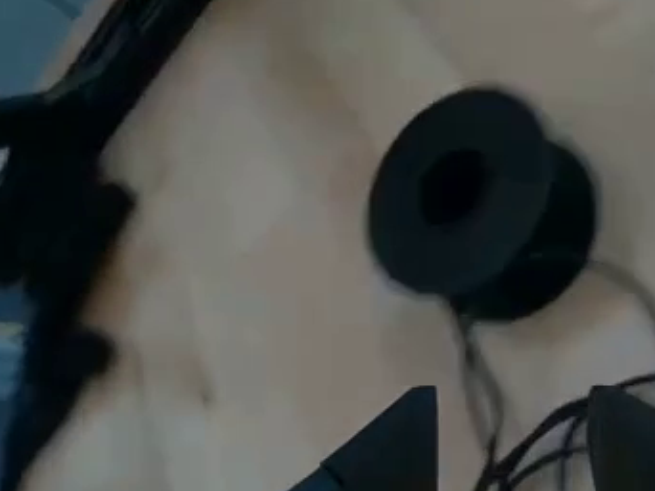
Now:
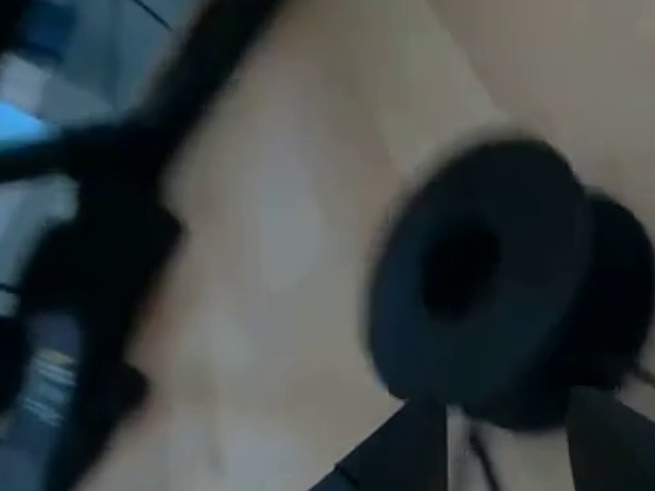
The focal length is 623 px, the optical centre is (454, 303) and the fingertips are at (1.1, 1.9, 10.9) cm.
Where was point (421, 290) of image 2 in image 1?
[419, 202]
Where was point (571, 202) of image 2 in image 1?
[535, 137]
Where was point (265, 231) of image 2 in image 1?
[234, 190]
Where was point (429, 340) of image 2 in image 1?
[427, 243]
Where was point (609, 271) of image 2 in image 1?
[565, 193]
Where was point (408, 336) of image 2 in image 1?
[408, 240]
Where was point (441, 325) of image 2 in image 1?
[436, 231]
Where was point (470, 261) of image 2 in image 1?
[456, 182]
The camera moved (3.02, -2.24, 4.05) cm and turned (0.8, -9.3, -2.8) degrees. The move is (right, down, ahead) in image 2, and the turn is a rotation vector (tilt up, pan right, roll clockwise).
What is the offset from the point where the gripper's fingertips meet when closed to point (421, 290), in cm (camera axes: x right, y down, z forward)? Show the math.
Same point in image 1: (419, 202)
Lens distortion: small
Without the rotation = (419, 202) rotated by (-0.8, 9.3, 2.8) degrees = (525, 211)
Shift in x = 525 - 421 = 104 px
Pixels from centre = 525 - 454 = 71 px
Depth = (focal length * move right - pixels from centre * move ahead) / shift = (623 * 3.02 - 71 * 4.05) / 104 = (1881.46 - 287.55) / 104 = 1593.91 / 104 = 15.3 cm
Right of the camera = (x - centre x) * depth / focal length = (421 - 454) * 15.3 / 623 = -0.8 cm
Down from the camera = (y - centre y) * depth / focal length = (290 - 303) * 15.3 / 623 = -0.3 cm
Offset = (right, down, depth) - fingertips = (-0.8, -0.3, 15.3) - (1.1, 1.9, 10.9) = (-1.9, -2.2, 4.4) cm
Between the fingers? no
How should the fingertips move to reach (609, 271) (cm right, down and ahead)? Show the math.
Same point in image 1: (565, 193)
Lens distortion: small
Without the rotation = (565, 193) rotated by (-0.8, 9.3, 2.8) degrees = (678, 206)
Shift in x = 678 - 609 = 69 px
Pixels from centre = 678 - 454 = 224 px
Depth = (focal length * move right - pixels from centre * move ahead) / shift = (623 * 3.02 - 224 * 4.05) / 69 = (1881.46 - 907.2) / 69 = 974.26 / 69 = 14.1 cm
Right of the camera = (x - centre x) * depth / focal length = (609 - 454) * 14.1 / 623 = 3.5 cm
Down from the camera = (y - centre y) * depth / focal length = (271 - 303) * 14.1 / 623 = -0.7 cm
Offset = (right, down, depth) - fingertips = (3.5, -0.7, 14.1) - (1.1, 1.9, 10.9) = (2.4, -2.6, 3.2) cm
Between the fingers? no
